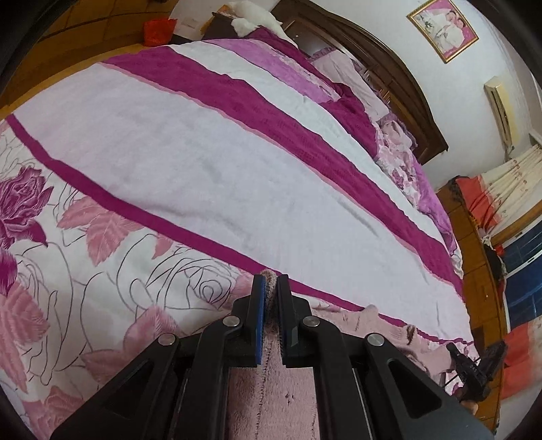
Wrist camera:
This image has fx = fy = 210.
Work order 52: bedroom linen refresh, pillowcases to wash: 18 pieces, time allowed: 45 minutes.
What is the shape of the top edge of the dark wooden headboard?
It is curved like an arch.
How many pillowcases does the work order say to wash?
18 pieces
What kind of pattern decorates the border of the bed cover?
Flowers and leaves
depth of pixel (330, 277)
Approx. 0.233m
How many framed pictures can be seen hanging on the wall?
One
